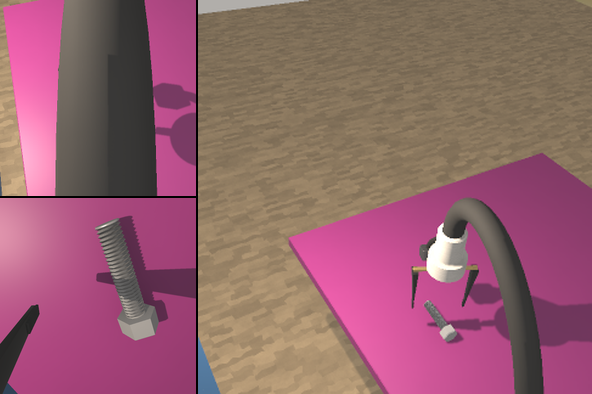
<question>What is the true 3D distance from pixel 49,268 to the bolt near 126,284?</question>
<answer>72 mm</answer>
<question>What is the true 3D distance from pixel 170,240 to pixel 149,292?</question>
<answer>51 mm</answer>
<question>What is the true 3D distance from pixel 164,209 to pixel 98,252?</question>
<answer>63 mm</answer>
